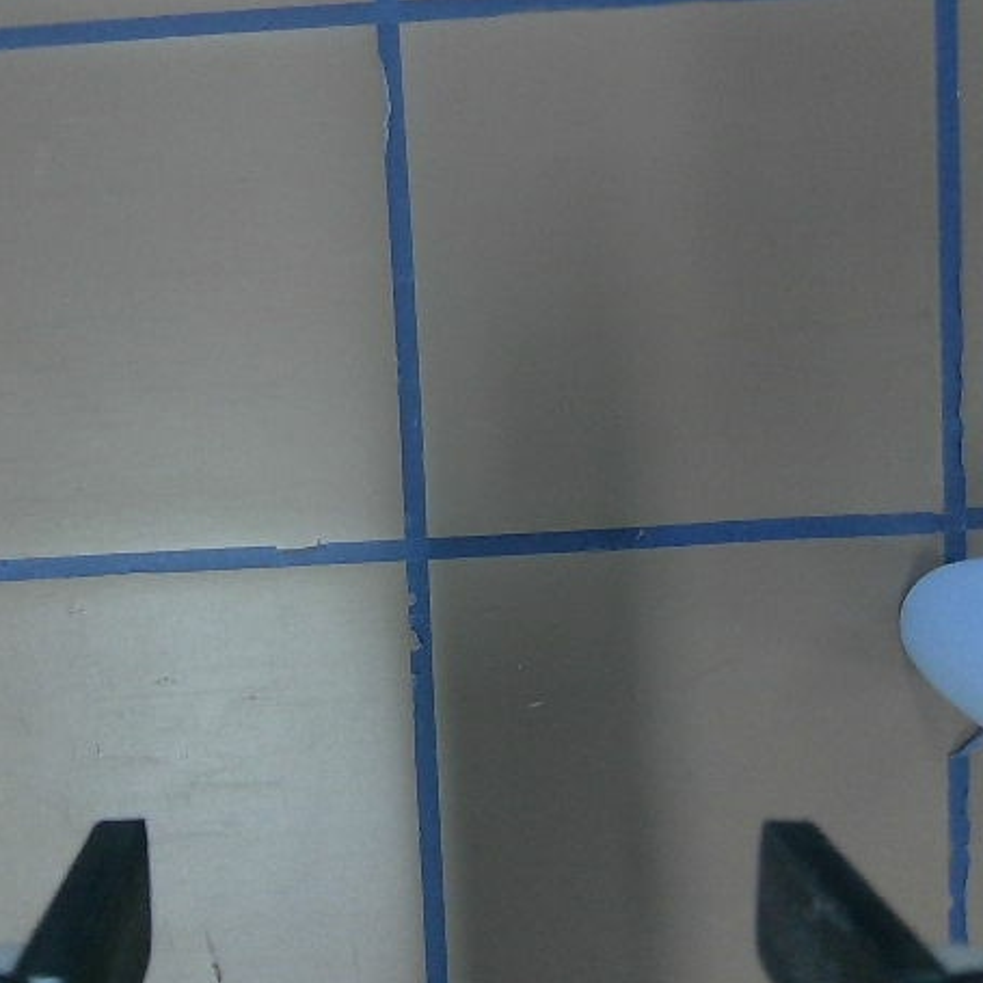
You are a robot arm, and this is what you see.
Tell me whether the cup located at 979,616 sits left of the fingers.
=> Nope.
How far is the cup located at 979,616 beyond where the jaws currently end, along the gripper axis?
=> Approximately 22.1 cm.
